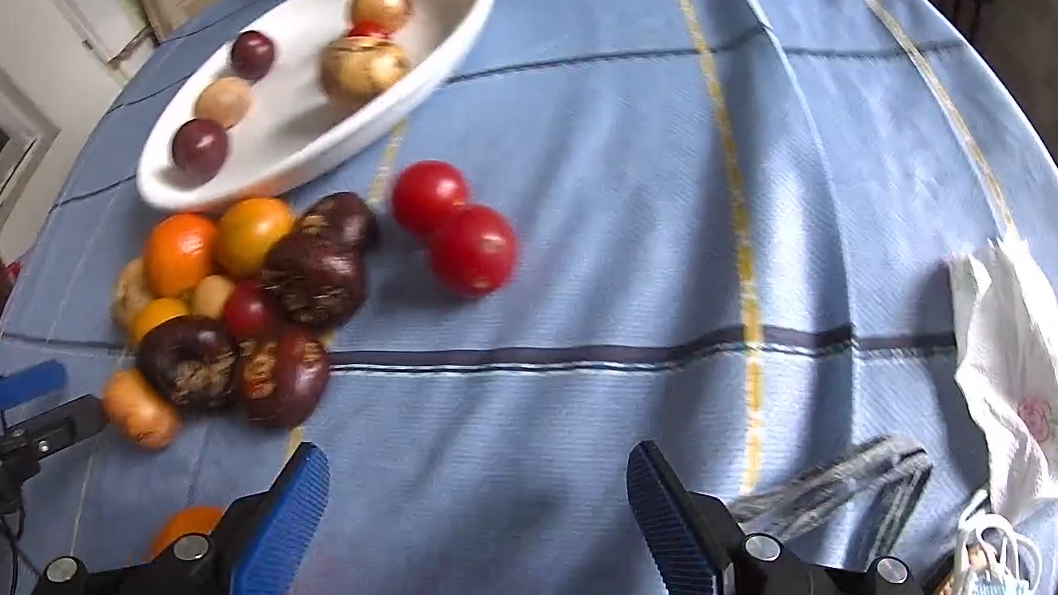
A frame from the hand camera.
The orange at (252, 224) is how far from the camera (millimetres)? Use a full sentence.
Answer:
The z-distance from the camera to the orange at (252, 224) is 193 mm.
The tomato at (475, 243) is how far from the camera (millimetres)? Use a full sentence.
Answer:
The z-distance from the camera to the tomato at (475, 243) is 158 mm.
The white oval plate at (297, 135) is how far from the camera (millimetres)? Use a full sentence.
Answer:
The z-distance from the camera to the white oval plate at (297, 135) is 256 mm.
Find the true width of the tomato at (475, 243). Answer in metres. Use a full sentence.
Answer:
For the tomato at (475, 243), the width is 0.029 m.
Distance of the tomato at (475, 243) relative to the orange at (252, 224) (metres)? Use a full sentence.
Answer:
The estimated distance from the tomato at (475, 243) to the orange at (252, 224) is 0.103 m.
